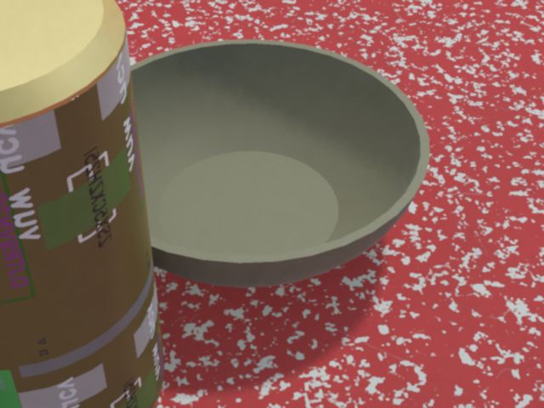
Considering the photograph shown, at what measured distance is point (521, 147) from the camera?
0.34m

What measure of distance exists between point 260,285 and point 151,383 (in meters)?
0.04

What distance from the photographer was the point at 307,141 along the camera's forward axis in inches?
13.05

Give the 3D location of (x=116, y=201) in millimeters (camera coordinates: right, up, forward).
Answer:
(-34, 0, 189)

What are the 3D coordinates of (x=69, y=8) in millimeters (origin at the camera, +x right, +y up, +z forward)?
(-42, 41, 179)

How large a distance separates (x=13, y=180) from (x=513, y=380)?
0.17 m

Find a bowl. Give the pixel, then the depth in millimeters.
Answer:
[271,160], 330 millimeters

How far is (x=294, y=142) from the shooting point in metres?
0.33

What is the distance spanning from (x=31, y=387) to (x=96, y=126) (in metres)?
0.07

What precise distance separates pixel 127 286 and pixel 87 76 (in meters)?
0.06

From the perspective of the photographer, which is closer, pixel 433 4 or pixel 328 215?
pixel 328 215

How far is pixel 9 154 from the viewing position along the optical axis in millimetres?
160

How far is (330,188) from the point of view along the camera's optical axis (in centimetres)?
31.8

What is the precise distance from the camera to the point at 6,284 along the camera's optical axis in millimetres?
180

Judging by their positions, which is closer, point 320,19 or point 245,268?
point 245,268

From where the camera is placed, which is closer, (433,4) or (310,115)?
(310,115)

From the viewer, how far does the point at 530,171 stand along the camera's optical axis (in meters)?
0.33

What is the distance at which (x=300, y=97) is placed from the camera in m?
0.33
